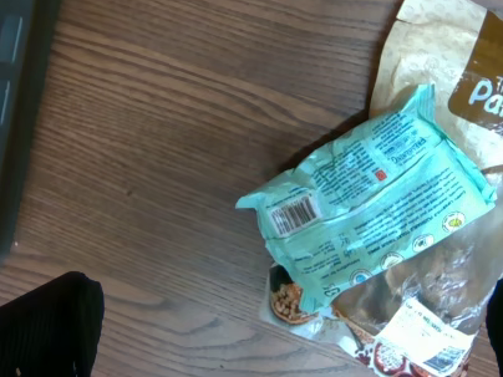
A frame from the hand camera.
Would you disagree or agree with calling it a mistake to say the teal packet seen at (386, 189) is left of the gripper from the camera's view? agree
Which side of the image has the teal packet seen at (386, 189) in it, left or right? right
